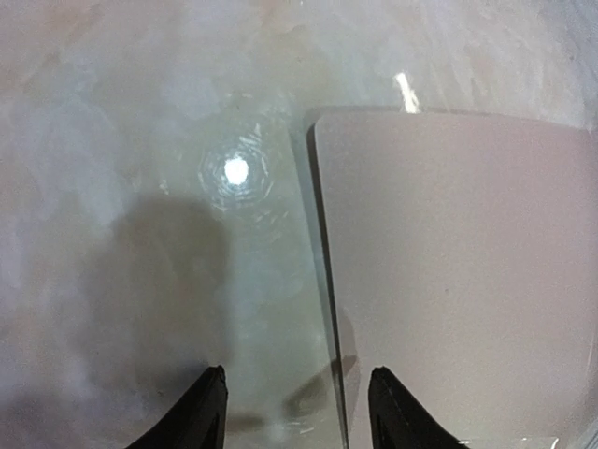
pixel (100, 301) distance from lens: 3 inches
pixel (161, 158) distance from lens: 4 inches
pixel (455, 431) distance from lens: 5 inches
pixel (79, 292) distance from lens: 3 inches
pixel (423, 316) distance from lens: 5 inches
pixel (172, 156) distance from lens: 4 inches
